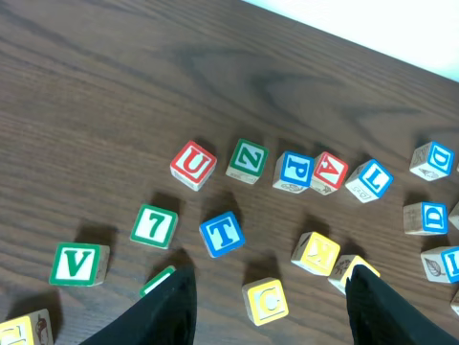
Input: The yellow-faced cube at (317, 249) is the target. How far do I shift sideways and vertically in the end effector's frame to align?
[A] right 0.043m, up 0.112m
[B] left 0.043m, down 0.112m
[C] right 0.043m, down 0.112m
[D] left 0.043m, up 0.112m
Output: [C] right 0.043m, down 0.112m
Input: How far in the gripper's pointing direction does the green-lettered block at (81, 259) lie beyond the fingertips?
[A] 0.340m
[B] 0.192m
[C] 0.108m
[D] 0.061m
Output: [C] 0.108m
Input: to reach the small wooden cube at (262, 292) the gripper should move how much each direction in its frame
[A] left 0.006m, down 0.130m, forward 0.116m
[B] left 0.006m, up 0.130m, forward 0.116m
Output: [A] left 0.006m, down 0.130m, forward 0.116m
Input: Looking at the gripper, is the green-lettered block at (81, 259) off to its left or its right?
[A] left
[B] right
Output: [A] left
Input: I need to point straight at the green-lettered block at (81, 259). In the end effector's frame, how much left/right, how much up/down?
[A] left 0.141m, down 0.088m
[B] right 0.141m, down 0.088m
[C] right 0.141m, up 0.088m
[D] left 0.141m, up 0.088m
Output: [A] left 0.141m, down 0.088m
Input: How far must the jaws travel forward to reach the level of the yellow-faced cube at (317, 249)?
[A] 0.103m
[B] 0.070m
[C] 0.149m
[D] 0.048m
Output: [C] 0.149m
